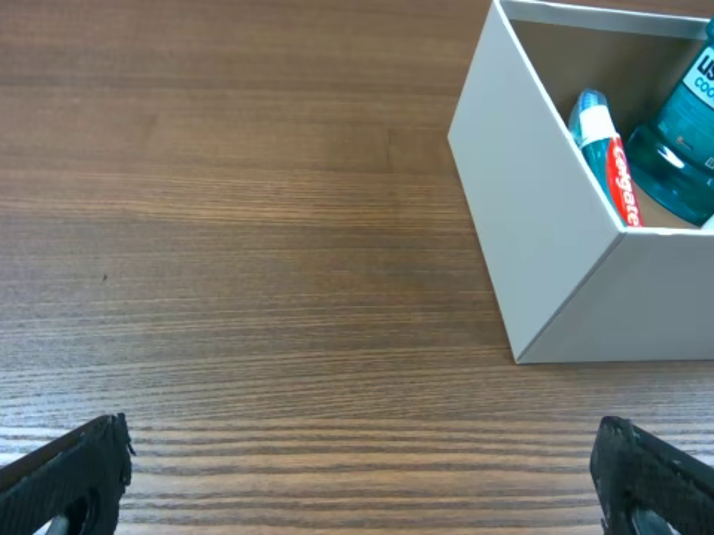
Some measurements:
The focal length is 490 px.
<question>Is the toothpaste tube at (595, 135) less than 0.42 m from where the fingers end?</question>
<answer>yes</answer>
